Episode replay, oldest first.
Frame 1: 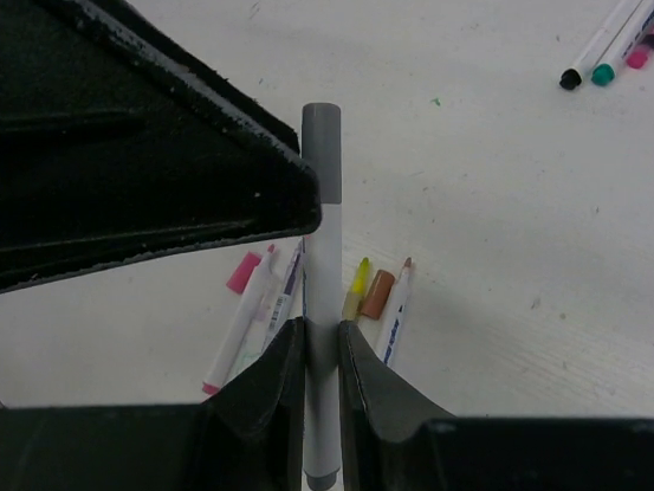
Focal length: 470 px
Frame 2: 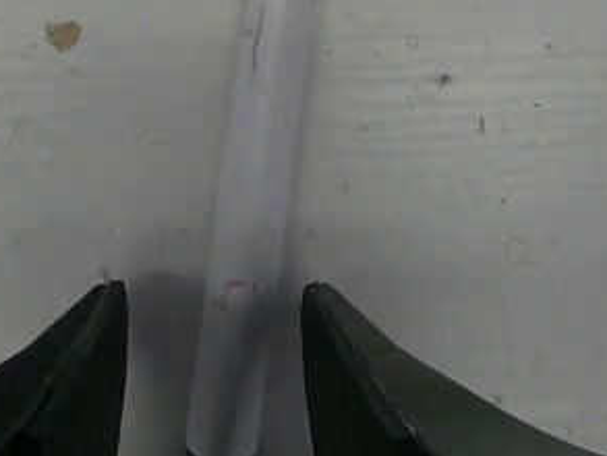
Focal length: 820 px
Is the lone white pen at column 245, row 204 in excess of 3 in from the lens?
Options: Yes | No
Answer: Yes
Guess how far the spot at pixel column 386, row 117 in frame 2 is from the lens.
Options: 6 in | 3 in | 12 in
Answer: 6 in
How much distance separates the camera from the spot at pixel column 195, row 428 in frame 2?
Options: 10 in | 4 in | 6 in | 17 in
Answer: 6 in
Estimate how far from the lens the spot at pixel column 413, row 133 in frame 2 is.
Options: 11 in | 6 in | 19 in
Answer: 6 in
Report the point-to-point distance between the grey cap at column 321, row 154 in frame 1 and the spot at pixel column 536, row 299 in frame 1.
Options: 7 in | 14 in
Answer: 7 in
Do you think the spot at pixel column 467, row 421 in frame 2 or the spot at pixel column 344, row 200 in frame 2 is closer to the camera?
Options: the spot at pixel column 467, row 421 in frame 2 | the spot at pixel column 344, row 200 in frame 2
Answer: the spot at pixel column 467, row 421 in frame 2
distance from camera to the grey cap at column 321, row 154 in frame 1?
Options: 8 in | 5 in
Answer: 5 in
